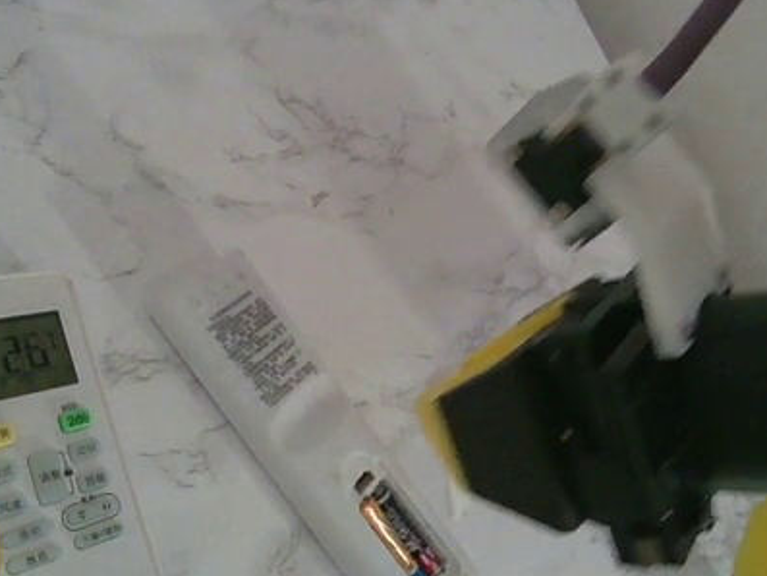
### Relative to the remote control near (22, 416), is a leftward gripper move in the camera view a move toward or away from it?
toward

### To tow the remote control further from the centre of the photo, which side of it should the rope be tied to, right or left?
left

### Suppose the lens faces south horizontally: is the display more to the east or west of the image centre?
east

